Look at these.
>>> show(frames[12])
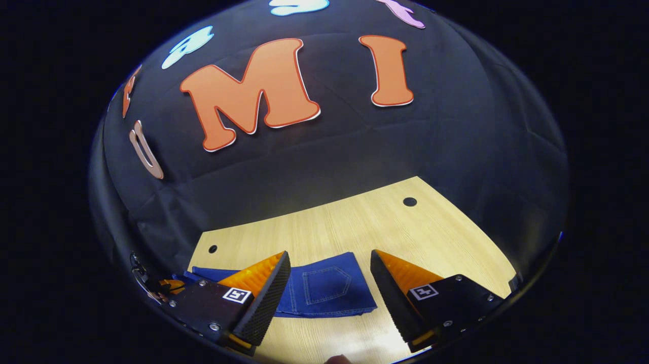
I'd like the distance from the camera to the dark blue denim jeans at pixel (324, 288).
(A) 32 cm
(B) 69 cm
(A)
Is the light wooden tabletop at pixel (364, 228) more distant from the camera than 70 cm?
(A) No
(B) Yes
(A)
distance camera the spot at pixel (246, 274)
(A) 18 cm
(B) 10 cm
(B)
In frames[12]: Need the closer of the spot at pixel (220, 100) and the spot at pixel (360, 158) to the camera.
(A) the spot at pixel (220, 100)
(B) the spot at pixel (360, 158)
(A)
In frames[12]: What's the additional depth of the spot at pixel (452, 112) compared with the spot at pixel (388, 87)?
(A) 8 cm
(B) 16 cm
(A)
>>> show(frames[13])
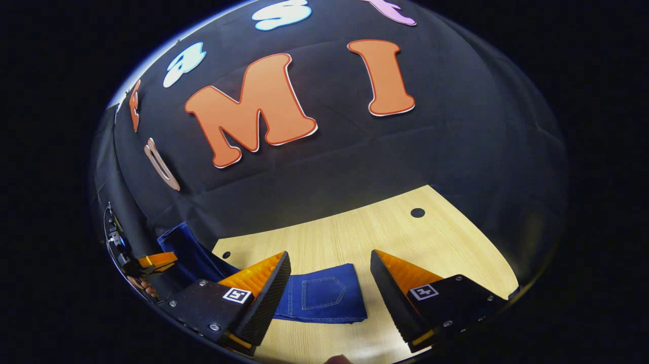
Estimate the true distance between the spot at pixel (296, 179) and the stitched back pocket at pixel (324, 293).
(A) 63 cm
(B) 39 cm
(B)
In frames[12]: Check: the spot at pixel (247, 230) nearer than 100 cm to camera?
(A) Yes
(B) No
(A)
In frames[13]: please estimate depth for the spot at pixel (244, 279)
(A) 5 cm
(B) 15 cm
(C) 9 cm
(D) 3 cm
(C)
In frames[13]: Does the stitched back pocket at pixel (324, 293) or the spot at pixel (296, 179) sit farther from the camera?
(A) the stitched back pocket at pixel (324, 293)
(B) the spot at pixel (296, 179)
(B)
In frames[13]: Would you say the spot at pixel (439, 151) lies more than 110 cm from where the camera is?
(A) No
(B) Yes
(A)
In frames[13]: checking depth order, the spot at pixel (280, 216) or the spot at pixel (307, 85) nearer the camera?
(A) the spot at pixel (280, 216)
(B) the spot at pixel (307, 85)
(B)
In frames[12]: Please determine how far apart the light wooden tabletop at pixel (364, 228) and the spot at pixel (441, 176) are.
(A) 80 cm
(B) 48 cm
(B)
